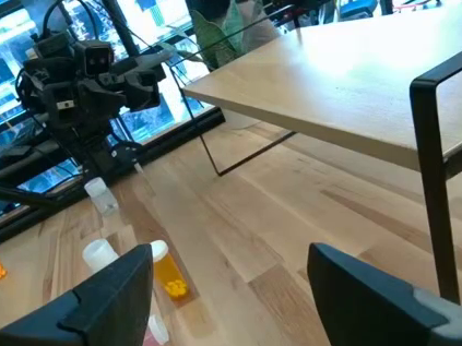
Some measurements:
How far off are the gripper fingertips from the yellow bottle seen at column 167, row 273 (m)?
Approx. 0.243 m.

